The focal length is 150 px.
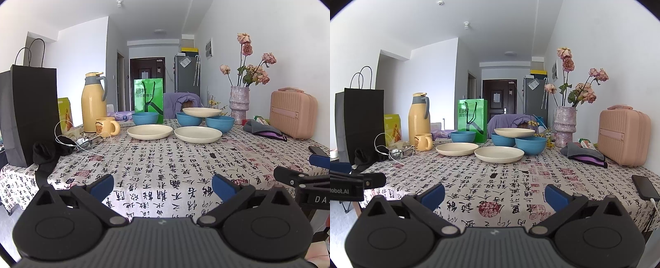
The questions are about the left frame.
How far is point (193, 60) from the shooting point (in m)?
3.08

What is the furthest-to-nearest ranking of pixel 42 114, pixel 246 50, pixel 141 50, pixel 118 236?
pixel 141 50 > pixel 246 50 > pixel 42 114 > pixel 118 236

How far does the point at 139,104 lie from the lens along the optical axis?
0.89 meters

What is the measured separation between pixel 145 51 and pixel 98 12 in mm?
2570

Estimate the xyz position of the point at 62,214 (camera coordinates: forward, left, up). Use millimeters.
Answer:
(53, 46, -35)

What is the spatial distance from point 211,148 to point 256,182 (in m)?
0.23

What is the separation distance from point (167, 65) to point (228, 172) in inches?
196.32

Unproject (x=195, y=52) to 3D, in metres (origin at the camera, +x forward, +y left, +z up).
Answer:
(3.102, -0.744, 1.953)

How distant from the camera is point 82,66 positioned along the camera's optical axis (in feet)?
8.66

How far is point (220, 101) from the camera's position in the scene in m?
2.13

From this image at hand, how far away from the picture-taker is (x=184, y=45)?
3530 mm

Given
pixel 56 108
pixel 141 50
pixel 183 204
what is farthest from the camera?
pixel 141 50

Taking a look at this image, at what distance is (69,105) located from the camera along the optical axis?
71.3 centimetres

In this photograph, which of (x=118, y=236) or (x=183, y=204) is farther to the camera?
(x=183, y=204)

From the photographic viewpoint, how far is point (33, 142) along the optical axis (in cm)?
35.0

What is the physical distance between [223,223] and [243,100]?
933 millimetres

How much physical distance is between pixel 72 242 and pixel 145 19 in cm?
380.2

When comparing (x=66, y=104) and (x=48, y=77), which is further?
(x=66, y=104)

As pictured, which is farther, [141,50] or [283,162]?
[141,50]

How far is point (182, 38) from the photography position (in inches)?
136.80

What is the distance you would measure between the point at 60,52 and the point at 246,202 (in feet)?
12.79

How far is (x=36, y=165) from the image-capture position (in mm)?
349

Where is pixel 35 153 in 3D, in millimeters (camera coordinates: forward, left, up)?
(339, 378, -47)
